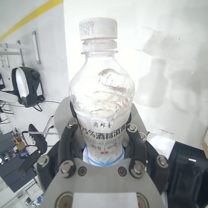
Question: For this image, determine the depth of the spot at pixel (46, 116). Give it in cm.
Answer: 194.1

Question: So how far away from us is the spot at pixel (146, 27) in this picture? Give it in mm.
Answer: 195

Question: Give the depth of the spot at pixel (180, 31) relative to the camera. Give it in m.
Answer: 0.167

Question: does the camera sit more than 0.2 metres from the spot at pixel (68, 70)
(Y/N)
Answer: Y.

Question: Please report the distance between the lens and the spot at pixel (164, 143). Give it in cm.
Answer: 51.3

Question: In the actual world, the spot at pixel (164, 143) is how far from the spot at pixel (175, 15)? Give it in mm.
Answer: 561

